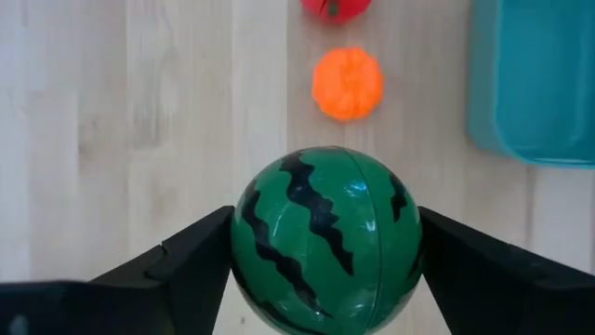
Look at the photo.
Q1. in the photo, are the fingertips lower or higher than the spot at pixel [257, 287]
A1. higher

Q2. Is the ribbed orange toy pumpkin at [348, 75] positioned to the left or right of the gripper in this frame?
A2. right

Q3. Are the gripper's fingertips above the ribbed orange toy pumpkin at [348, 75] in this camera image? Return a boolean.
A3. false

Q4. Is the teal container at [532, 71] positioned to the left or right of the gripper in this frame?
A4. right

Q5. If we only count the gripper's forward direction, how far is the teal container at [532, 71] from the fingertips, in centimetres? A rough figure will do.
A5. about 14 cm

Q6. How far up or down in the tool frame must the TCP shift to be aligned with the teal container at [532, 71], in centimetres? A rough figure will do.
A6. up: 5 cm

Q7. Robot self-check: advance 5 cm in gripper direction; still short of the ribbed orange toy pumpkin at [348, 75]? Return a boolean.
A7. true

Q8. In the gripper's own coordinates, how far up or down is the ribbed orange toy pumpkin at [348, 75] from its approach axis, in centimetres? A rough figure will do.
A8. up: 5 cm

